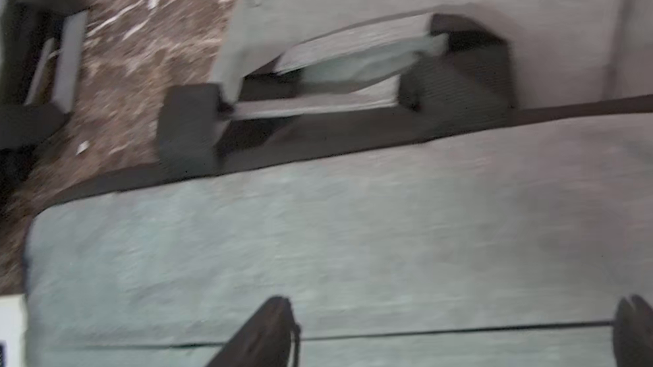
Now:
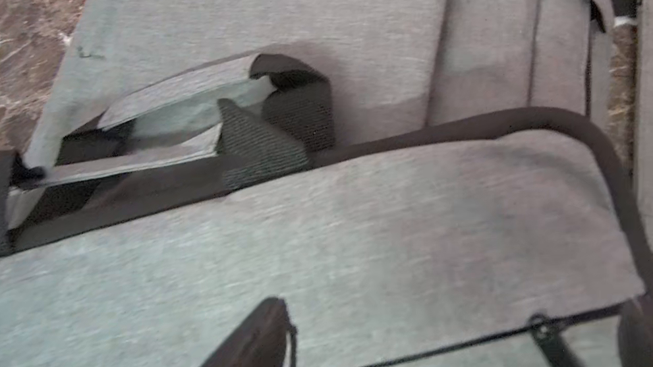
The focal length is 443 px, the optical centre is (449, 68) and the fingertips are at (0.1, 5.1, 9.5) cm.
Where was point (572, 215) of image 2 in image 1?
out of view
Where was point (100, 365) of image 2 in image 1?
[306, 284]
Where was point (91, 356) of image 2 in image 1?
[297, 275]
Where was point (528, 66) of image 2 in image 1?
out of view
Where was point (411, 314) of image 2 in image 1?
[627, 279]
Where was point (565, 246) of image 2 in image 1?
out of view
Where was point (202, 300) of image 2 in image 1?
[406, 237]
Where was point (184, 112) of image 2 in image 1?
[352, 64]
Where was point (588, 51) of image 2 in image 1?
out of view
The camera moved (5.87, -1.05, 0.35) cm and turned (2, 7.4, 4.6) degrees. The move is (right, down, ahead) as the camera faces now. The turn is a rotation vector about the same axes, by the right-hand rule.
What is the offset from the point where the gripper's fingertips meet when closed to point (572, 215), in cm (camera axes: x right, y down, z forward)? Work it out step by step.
Match in image 1: out of view, so can't triangulate
Depth ≈ 15.3 cm
Right of the camera ≈ 4.3 cm
Down from the camera ≈ 4.7 cm
Offset = (right, down, depth) − fingertips = (4.3, 4.7, 15.3) − (0.1, 5.1, 9.5) = (4.2, -0.4, 5.8) cm
Would the fingertips close on that exact spot? no
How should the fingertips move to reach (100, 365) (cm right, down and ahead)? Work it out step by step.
Match in image 1: (306, 284)
Lens distortion: small
Corrected for the turn = (306, 284) rotated by (-2, -7.4, -4.6) degrees = (256, 329)
Shift in x = 256 − 100 = 156 px
Pixels from centre = 256 − 449 = -193 px
Depth = (focal length × move right − pixels from centre × move ahead) / shift = (443 × 5.87 − (-193) × 0.35) / 156 = (2600.41 − (-67.55)) / 156 = 2667.96 / 156 = 17.1 cm
Right of the camera ≈ -13.5 cm
Down from the camera ≈ 10.7 cm
Offset = (right, down, depth) − fingertips = (-13.5, 10.7, 17.1) − (0.1, 5.1, 9.5) = (-13.6, 5.6, 7.6) cm
Would the fingertips close on that exact spot? no
